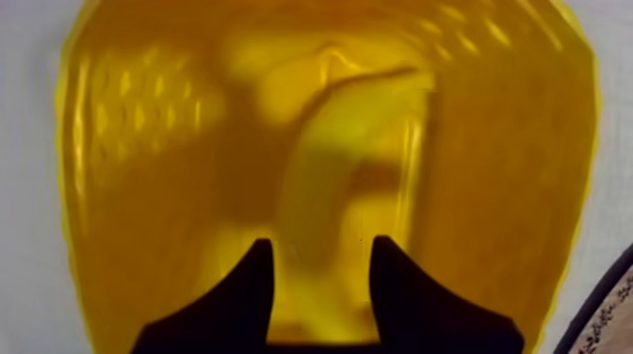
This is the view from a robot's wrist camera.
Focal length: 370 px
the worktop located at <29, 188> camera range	9.1 inches
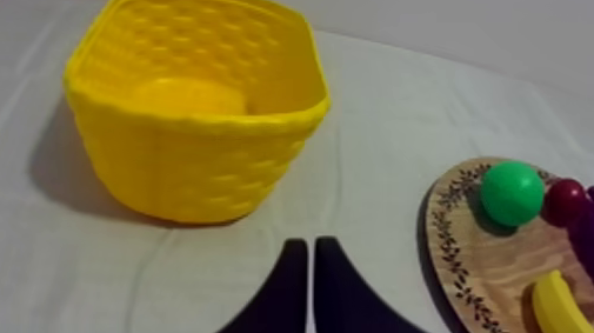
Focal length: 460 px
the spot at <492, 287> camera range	14.7 inches
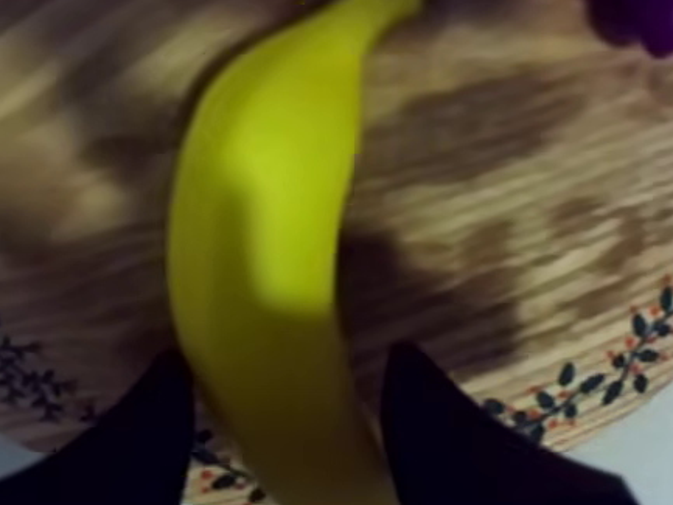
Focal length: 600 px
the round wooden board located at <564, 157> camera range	5.8 inches
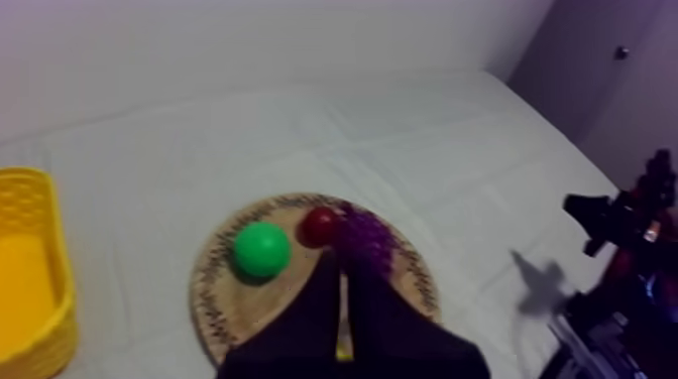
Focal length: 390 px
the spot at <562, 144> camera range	44.0 inches
